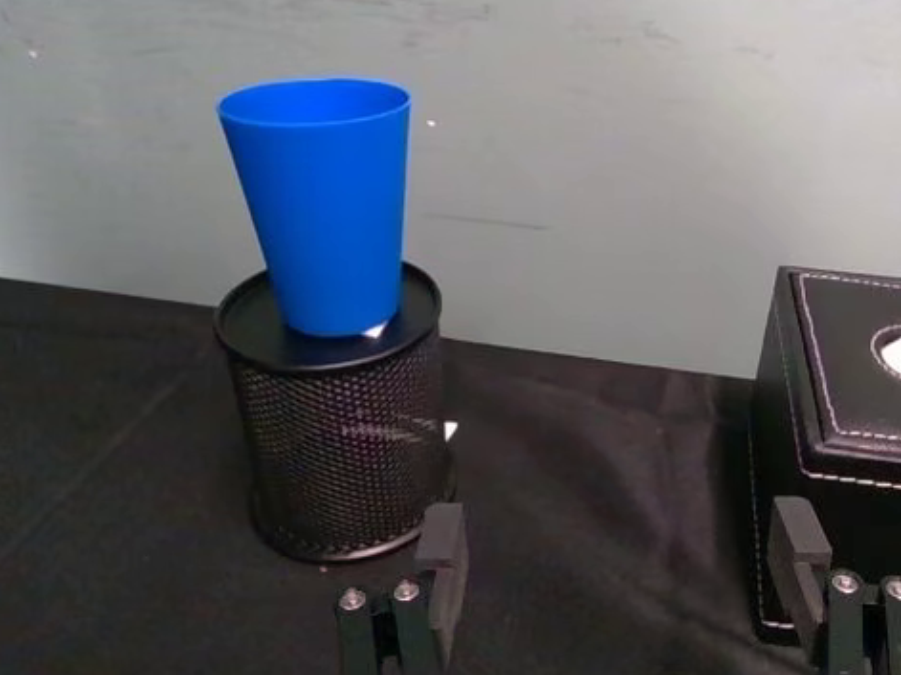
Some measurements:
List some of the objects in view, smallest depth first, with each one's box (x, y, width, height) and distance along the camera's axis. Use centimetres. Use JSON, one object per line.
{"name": "blue plastic cup", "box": [218, 78, 191, 259], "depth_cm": 23.3}
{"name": "black mesh pen holder", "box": [216, 264, 237, 298], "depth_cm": 27.5}

